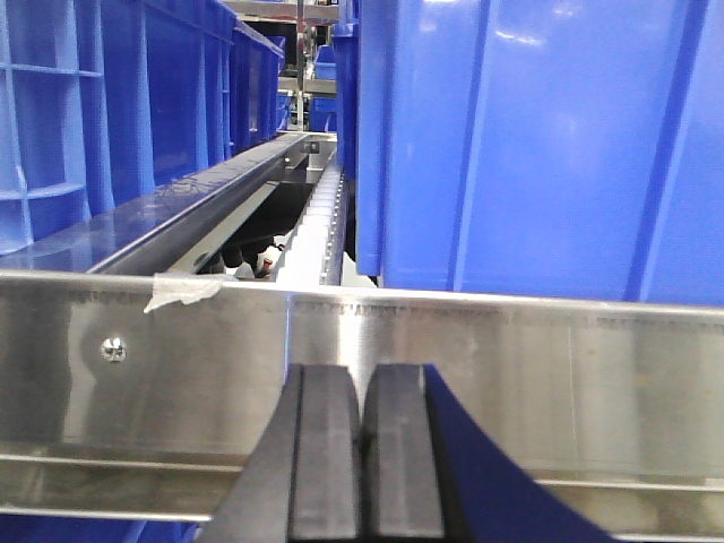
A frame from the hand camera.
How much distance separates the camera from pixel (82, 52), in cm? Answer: Looks like 27.8 centimeters.
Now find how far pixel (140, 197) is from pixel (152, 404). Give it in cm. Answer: Roughly 18.1 centimeters in a straight line.
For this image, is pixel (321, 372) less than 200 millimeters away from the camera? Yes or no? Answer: Yes.
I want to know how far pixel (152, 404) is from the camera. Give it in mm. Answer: That's 208 millimeters.
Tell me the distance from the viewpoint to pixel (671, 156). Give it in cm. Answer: 21.3 centimeters or so.
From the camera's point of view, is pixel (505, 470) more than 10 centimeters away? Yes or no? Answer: No.
